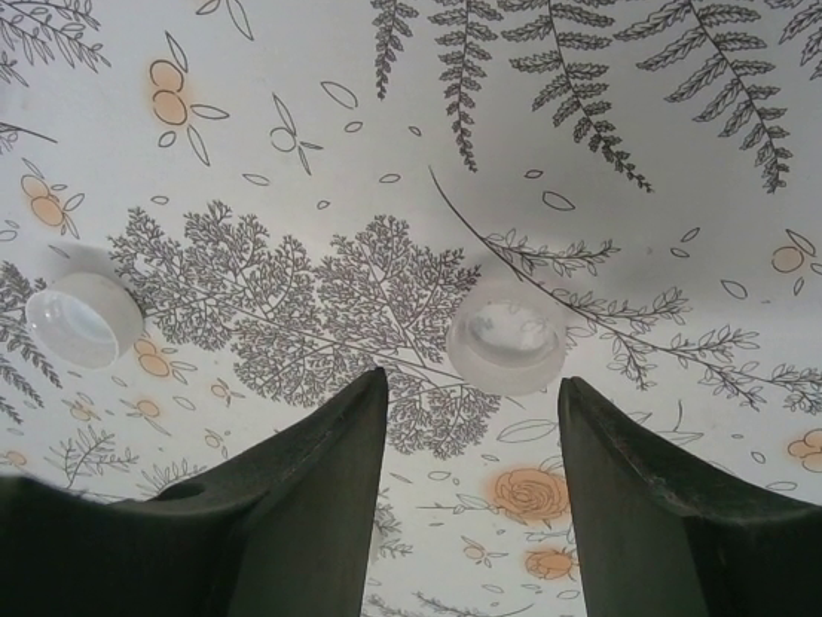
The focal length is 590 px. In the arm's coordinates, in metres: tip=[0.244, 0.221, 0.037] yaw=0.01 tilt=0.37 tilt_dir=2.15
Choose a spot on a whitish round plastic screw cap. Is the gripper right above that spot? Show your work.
Whitish round plastic screw cap: pixel (507, 333)
Going straight down, the gripper lands at: (491, 328)
Gap right in the picture: about 0.005 m
Gap up in the picture: about -0.001 m
Picture right, in the arm's axes = (cos(yaw), sin(yaw)) = (cos(0.01), sin(0.01)) = (1.000, 0.010)
Picture up, in the arm's axes = (-sin(yaw), cos(yaw)) = (-0.010, 1.000)
Move = gap right * picture right + gap up * picture up = 0.005 * (1.000, 0.010) + (-0.001) * (-0.010, 1.000) = (0.005, -0.001) m
New position = tip + move = (0.244, 0.221) + (0.005, -0.001) = (0.249, 0.220) m
Length of the move = sqrt(0.005^2 + (-0.001)^2) = 0.005 m
Lined up (within 0.02 m)? 0.005 < 0.02, so yes
